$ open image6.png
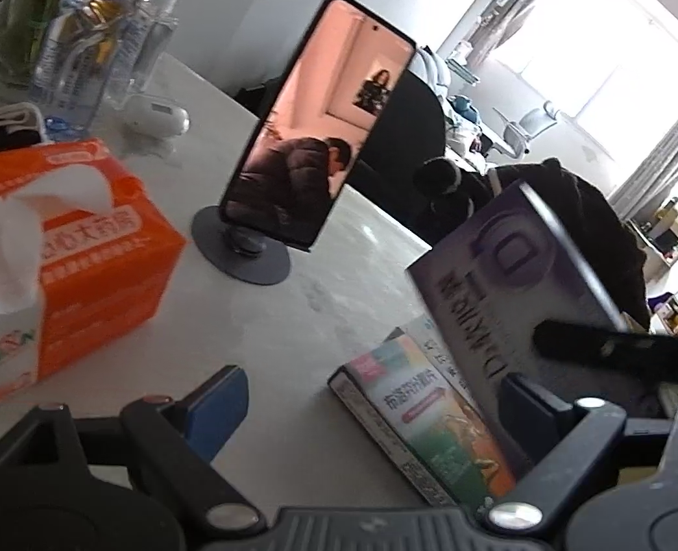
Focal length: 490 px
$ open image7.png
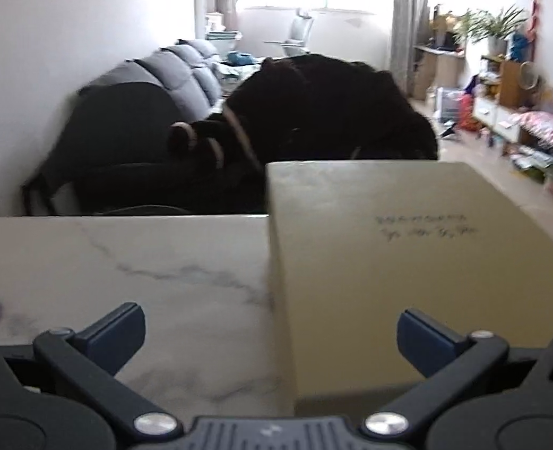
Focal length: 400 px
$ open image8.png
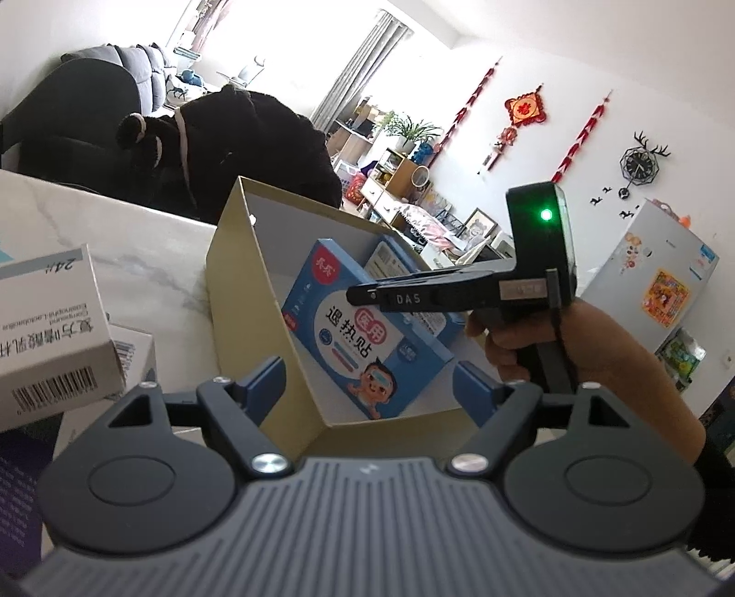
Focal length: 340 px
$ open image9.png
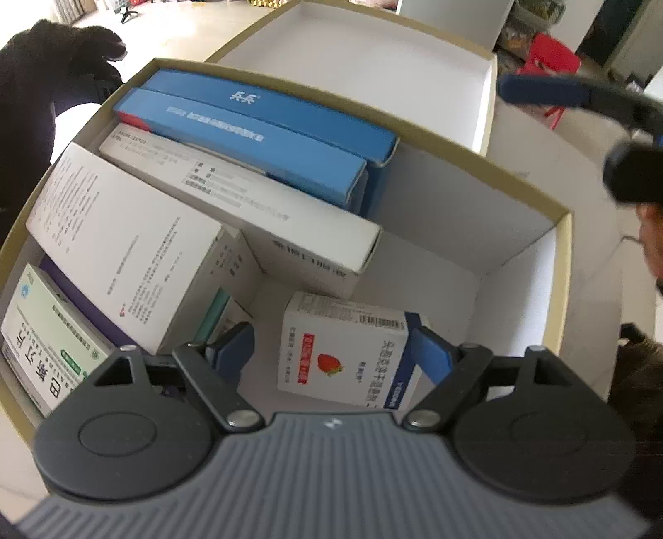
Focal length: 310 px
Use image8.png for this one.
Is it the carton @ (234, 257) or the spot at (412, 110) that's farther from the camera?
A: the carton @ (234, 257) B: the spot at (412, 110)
B
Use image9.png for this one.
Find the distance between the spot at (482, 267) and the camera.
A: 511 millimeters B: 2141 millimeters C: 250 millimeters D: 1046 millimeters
C
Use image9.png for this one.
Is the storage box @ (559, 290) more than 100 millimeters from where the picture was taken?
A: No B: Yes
B
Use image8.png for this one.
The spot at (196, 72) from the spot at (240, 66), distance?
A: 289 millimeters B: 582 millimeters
B
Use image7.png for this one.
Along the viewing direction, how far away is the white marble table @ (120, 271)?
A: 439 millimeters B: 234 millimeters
A
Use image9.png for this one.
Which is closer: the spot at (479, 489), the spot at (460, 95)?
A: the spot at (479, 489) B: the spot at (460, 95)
A
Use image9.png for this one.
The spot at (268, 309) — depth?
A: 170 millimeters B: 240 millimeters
B
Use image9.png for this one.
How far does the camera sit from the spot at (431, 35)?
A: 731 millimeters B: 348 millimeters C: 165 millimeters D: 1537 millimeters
B
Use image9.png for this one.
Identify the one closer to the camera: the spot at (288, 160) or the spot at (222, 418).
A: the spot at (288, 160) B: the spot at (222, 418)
B
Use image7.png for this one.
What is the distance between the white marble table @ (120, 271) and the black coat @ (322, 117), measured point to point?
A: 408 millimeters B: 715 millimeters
B
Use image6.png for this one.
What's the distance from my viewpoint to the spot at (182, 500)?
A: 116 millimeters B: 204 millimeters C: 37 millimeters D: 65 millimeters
D
